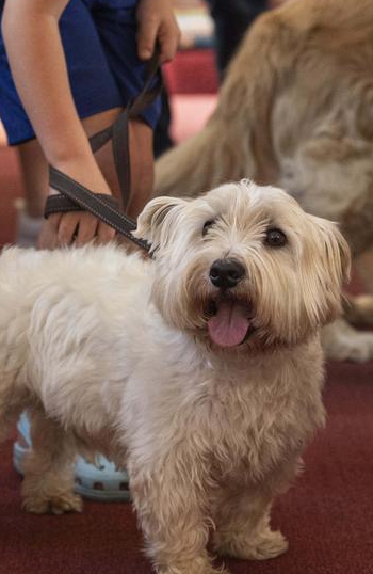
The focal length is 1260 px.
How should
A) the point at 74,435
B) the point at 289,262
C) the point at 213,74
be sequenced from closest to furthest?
the point at 289,262
the point at 74,435
the point at 213,74

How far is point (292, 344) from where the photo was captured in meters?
1.53

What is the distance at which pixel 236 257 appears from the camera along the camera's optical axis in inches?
57.3

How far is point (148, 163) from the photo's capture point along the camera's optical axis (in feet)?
7.09

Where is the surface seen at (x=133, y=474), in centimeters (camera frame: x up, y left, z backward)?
(-24, 7, -161)

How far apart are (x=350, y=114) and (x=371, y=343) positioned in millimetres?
481

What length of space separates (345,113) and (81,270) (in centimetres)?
99

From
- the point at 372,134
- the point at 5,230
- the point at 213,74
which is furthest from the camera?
the point at 213,74

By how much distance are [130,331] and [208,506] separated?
244 mm

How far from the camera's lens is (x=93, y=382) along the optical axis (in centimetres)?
167

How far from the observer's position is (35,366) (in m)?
1.70

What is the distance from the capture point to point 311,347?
64.5 inches

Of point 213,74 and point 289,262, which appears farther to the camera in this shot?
point 213,74

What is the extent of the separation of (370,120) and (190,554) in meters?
1.18

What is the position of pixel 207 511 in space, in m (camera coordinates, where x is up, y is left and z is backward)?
(-0.29, -0.03, -1.68)

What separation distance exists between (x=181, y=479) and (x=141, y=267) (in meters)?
0.31

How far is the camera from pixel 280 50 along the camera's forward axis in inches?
103

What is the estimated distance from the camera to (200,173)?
268 cm

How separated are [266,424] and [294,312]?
0.19 m

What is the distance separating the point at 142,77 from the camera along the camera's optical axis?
2.18m

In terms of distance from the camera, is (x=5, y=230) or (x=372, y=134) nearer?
(x=372, y=134)

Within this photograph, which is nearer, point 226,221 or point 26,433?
point 226,221

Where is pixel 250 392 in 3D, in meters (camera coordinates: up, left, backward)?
(-0.13, -0.08, -1.58)
